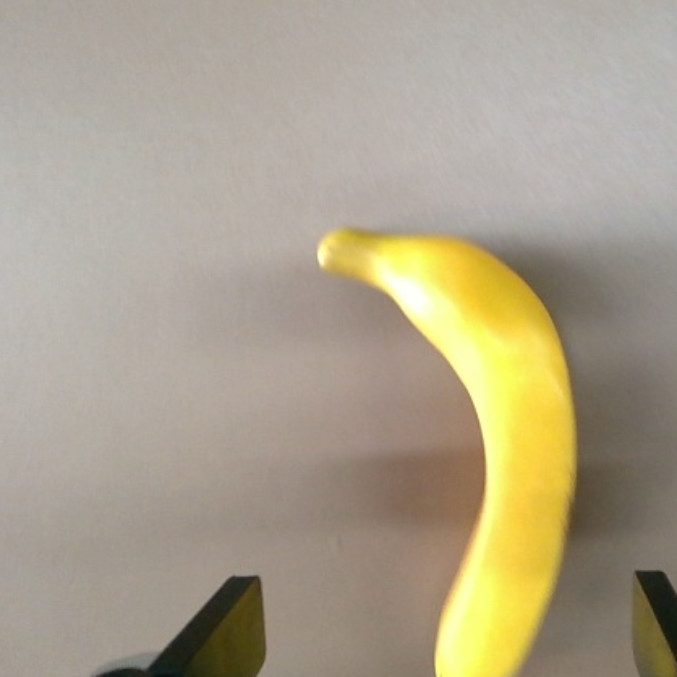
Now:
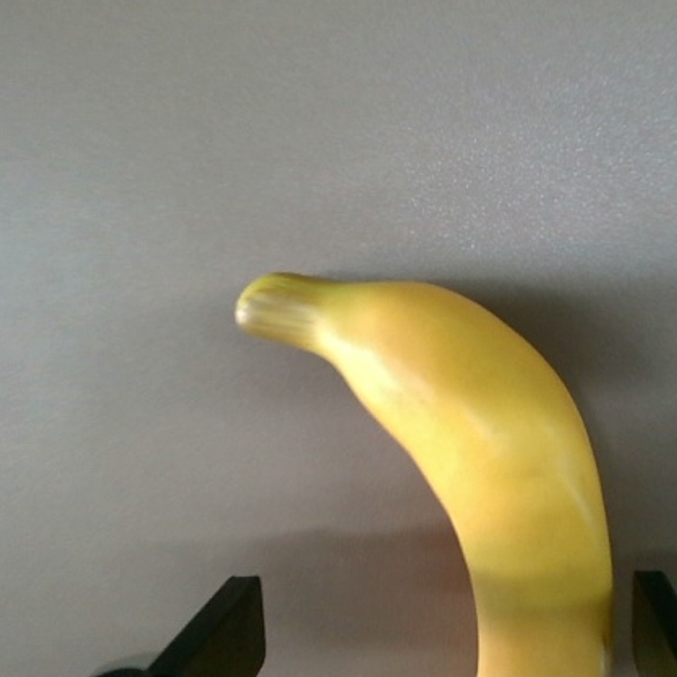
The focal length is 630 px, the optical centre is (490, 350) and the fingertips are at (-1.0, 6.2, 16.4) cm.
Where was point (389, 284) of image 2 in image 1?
[427, 237]
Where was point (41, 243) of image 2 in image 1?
[167, 205]
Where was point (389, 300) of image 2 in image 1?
[428, 249]
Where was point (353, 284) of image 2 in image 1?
[402, 237]
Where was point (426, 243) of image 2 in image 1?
[450, 210]
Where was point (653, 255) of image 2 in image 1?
[608, 221]
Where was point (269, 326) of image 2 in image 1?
[343, 266]
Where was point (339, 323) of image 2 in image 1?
[394, 264]
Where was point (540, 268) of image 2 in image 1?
[530, 229]
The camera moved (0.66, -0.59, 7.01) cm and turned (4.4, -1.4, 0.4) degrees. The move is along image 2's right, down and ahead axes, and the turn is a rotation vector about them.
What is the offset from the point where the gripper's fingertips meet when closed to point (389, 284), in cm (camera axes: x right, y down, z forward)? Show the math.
Same point in image 1: (427, 237)
Lens distortion: small
Corrected for the turn = (427, 237) rotated by (-4.4, 1.4, -0.4) degrees = (442, 287)
Parallax in x = 442 - 389 = 53 px
Pixels from centre = 442 - 490 = -48 px
Depth = (focal length * move right - pixels from centre * move ahead) / parallax = (630 * 0.66 - (-48) * 7.01) / 53 = (415.8 - (-336.48)) / 53 = 752.28 / 53 = 14.2 cm
Right of the camera = (x - centre x) * depth / focal length = (389 - 490) * 14.2 / 630 = -2.3 cm
Down from the camera = (y - centre y) * depth / focal length = (284 - 350) * 14.2 / 630 = -1.5 cm
From the fingertips = (right, down, depth) - fingertips = (-2.3, -1.5, 14.2) - (-1.0, 6.2, 16.4) = (-1.3, -7.7, -2.2) cm
Is that point where the fingertips would close? no
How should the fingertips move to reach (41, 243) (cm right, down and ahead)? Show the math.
Same point in image 1: (167, 205)
Lens distortion: small
Corrected for the turn = (167, 205) rotated by (-4.4, 1.4, -0.4) degrees = (190, 259)
Parallax in x = 190 - 41 = 149 px
Pixels from centre = 190 - 490 = -300 px
Depth = (focal length * move right - pixels from centre * move ahead) / parallax = (630 * 0.66 - (-300) * 7.01) / 149 = (415.8 - (-2103)) / 149 = 2518.8 / 149 = 16.9 cm
Right of the camera: about -12.2 cm
Down from the camera: about -2.9 cm
From the fingertips = (right, down, depth) - fingertips = (-12.2, -2.9, 16.9) - (-1.0, 6.2, 16.4) = (-11.2, -9.1, 0.5) cm
Is that point where the fingertips would close? no
